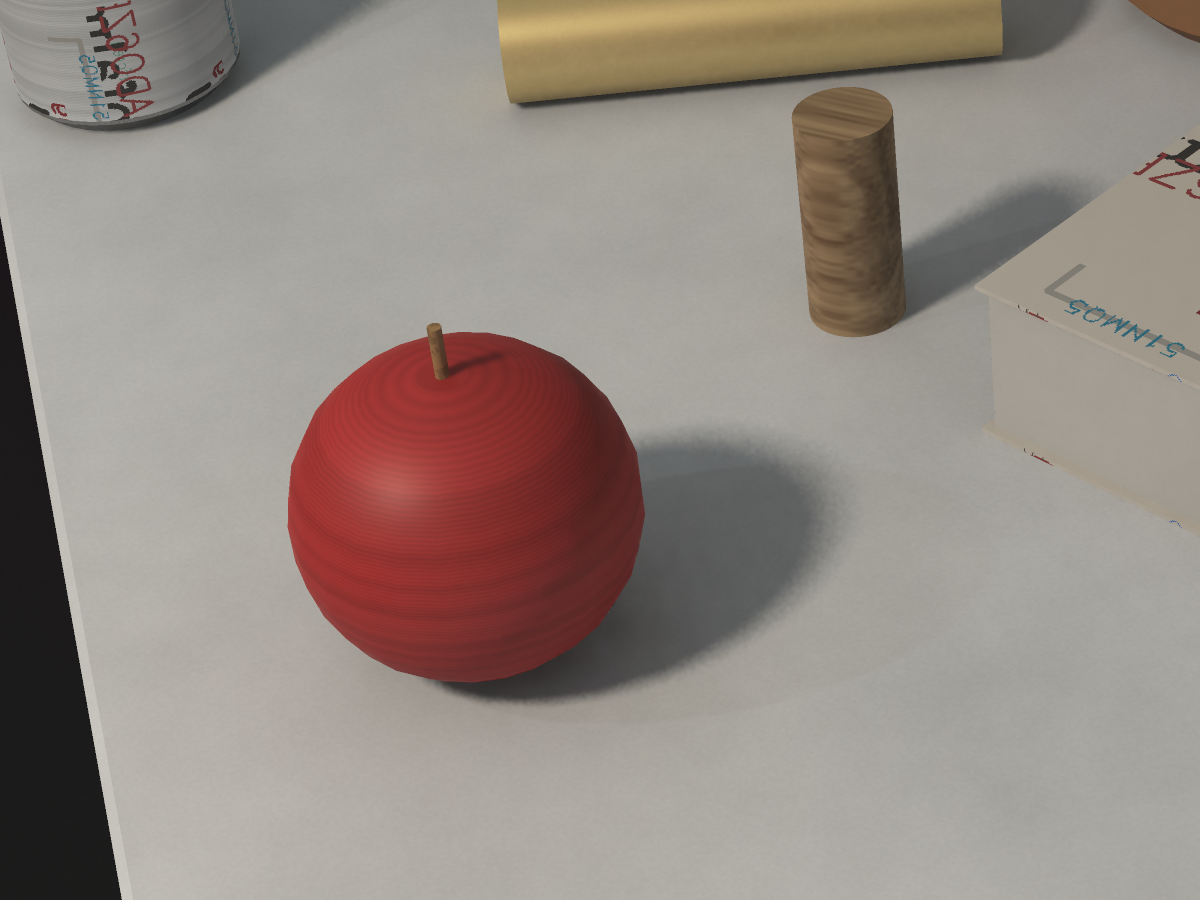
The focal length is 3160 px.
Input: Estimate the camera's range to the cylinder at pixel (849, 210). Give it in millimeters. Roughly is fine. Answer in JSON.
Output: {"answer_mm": 612}
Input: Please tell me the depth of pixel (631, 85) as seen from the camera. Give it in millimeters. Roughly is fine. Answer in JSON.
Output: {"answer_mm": 705}
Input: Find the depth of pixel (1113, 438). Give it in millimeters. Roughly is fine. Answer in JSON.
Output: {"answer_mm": 577}
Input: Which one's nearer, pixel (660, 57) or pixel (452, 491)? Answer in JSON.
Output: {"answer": "pixel (452, 491)"}
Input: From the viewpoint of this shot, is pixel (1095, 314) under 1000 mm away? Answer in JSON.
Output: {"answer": true}
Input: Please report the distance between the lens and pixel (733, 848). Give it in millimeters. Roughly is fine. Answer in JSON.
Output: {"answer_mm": 522}
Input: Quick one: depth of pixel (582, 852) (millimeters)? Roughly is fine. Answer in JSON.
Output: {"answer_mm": 525}
